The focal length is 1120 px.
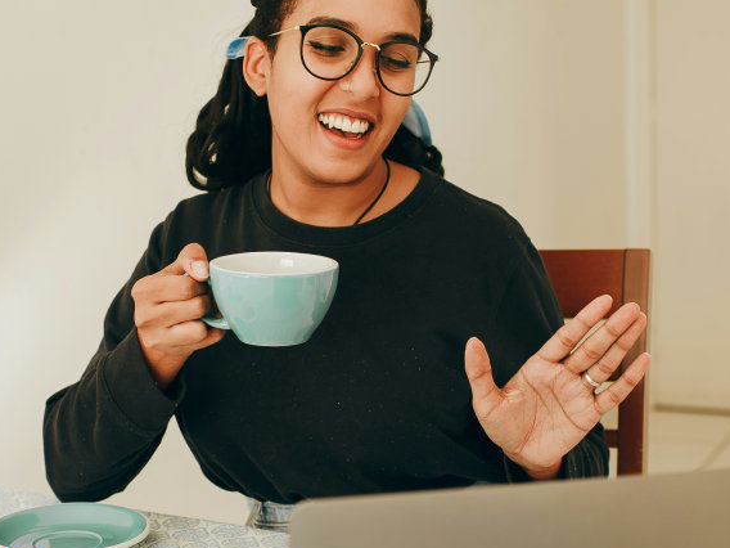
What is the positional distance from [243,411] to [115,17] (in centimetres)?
85

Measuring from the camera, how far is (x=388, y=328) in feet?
4.38

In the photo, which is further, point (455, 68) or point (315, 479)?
point (455, 68)

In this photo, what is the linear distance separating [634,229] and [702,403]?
701mm

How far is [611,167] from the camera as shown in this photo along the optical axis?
152 inches

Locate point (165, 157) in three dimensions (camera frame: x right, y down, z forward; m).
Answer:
(-0.36, -0.21, 1.99)

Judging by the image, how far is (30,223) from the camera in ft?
5.86

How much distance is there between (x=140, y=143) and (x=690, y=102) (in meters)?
2.60

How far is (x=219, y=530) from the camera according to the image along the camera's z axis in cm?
118

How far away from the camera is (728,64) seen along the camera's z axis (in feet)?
12.9

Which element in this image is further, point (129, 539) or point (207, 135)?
point (207, 135)

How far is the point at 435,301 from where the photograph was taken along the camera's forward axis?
135 cm

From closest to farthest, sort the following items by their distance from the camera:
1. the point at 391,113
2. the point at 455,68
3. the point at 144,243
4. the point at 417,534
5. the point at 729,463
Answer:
1. the point at 417,534
2. the point at 391,113
3. the point at 144,243
4. the point at 455,68
5. the point at 729,463

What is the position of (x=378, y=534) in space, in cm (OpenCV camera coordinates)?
(1, 15, 65)

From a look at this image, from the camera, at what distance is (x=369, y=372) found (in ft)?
4.34

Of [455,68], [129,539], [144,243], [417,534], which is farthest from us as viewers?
[455,68]

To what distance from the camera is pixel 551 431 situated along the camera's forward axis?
46.6 inches

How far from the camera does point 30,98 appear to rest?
1.75 metres

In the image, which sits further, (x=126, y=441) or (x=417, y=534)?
(x=126, y=441)

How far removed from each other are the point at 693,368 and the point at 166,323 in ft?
11.1

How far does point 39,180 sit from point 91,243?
15 cm

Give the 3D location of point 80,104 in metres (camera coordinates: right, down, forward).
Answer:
(-0.47, -0.28, 1.84)

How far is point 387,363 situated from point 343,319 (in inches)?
2.9
